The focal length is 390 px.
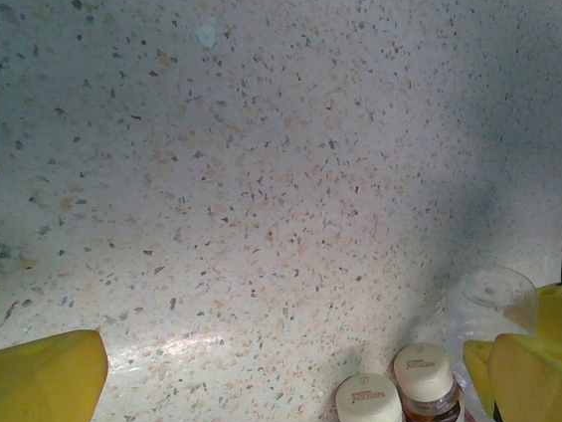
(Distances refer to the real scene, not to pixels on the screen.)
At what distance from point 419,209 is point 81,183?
186 millimetres

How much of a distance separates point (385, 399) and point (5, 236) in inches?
6.83

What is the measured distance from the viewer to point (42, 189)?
108mm

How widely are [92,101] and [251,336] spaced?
4.23 inches

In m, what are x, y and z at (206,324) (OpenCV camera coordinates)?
(-0.028, 0.044, 0.149)

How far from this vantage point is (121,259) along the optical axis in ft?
0.410

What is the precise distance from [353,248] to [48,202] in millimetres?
137

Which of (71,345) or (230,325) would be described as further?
(230,325)

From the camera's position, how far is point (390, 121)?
20.3 cm

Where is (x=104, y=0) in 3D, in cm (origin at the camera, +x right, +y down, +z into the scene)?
(-5.0, -6.0, 11.1)

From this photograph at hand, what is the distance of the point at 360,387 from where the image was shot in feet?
0.651

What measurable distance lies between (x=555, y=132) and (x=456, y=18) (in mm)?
223

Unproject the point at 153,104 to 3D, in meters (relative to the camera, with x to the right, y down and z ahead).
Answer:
(-0.041, -0.034, 0.124)

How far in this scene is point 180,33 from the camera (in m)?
0.126

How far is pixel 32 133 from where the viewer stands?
0.345 ft

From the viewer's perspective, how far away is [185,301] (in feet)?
0.465

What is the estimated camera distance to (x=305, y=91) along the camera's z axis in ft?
0.536

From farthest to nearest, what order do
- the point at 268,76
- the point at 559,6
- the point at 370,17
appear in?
the point at 559,6
the point at 370,17
the point at 268,76

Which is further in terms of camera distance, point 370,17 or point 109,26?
point 370,17

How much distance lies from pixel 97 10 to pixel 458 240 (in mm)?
252

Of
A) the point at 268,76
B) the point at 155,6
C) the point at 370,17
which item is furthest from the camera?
the point at 370,17

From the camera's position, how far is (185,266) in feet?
0.458

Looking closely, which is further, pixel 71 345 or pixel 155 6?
pixel 155 6
